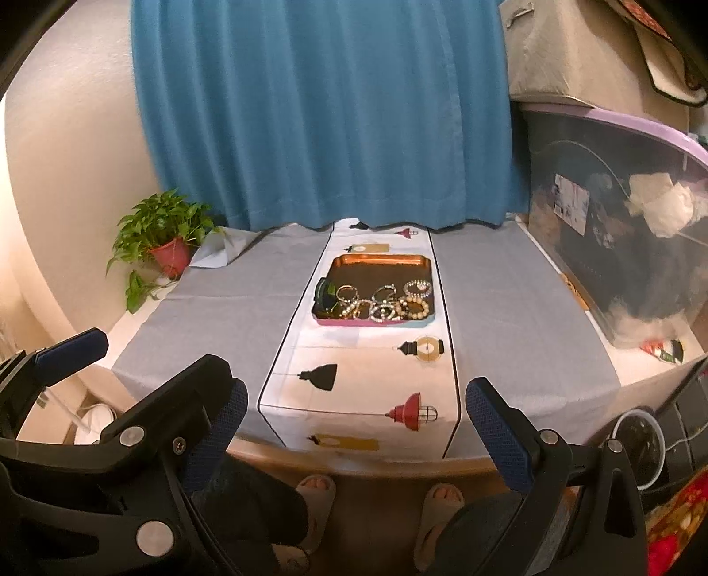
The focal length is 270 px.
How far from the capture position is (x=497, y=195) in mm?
718

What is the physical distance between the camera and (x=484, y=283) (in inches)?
23.27

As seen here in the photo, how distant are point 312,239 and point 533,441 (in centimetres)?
88.2

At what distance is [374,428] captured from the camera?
39.0 centimetres

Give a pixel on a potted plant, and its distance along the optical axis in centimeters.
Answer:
[170, 239], 74.8 centimeters

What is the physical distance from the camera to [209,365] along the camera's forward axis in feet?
0.265

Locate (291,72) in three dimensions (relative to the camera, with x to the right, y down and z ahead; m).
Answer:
(-0.185, -0.663, 0.573)

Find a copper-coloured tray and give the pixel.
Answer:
(380, 262)

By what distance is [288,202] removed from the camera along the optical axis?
0.908 metres

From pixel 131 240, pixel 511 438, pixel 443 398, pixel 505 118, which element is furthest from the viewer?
pixel 131 240

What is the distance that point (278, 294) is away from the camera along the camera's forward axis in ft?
2.163

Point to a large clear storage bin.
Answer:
(628, 221)

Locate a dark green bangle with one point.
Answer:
(325, 294)

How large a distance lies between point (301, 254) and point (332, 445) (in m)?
0.561

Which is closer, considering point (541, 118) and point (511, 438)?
point (511, 438)

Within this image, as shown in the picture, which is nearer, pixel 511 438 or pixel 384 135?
pixel 511 438

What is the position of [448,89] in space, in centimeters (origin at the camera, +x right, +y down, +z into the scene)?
(25.3, -56.3, 53.8)

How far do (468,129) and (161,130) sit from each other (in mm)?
1073

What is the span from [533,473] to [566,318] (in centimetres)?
56.0

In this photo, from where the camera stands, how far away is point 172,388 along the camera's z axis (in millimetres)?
64

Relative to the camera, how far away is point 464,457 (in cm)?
43.4
